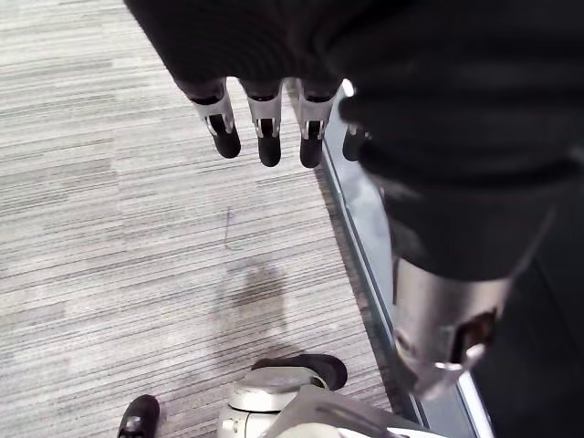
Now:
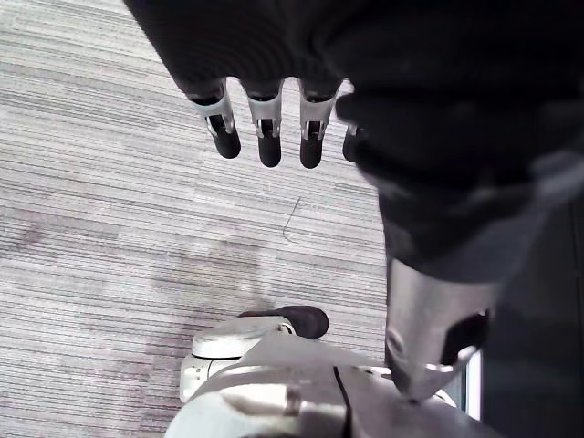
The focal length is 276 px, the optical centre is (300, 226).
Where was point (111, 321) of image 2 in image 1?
[87, 395]
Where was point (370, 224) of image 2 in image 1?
[303, 205]
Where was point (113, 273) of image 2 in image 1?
[73, 349]
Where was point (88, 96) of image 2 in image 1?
out of view
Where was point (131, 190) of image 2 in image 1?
[63, 264]
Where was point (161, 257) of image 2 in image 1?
[115, 315]
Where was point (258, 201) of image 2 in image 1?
[190, 225]
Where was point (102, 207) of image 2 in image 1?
[40, 291]
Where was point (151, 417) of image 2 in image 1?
out of view
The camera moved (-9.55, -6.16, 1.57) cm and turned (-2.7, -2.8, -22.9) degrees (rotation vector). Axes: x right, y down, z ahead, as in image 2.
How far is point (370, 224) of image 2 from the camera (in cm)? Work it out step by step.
In image 1: (303, 205)
Lens distortion: small
Without the rotation = (303, 205) rotated by (2.7, 2.8, 22.9) degrees = (327, 198)
Parallax in x = 327 − 370 = -43 px
Pixels from centre = 327 − 300 = 27 px
Depth = (focal length × move right − pixels from centre × move ahead) / parallax = (276 × (-9.55) − 27 × 1.57) / (-43) = (-2635.8 − 42.39) / (-43) = -2678.19 / (-43) = 62.3 cm
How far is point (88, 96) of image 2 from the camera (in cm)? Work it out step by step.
In image 1: out of view, so can't triangulate
Estimated depth ≈ 58.4 cm
